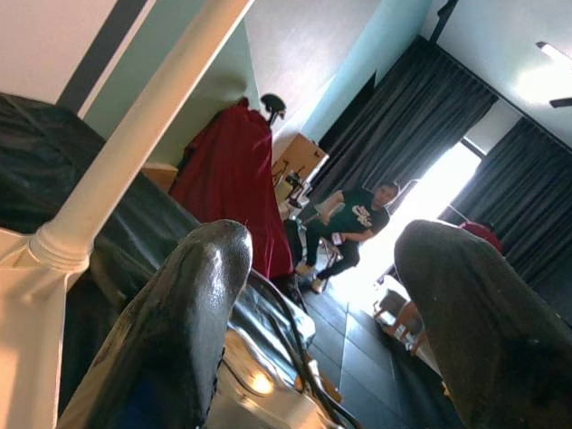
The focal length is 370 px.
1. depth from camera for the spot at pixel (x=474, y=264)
0.069 metres
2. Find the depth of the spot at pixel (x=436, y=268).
0.080 metres
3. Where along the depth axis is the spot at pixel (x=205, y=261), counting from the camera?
0.073 metres
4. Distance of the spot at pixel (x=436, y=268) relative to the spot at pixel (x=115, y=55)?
0.909 metres
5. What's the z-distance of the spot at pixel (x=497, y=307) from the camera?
0.064 metres
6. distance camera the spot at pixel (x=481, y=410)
0.067 metres
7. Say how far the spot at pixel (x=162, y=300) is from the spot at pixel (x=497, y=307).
0.058 metres
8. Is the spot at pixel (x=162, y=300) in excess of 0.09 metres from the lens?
No
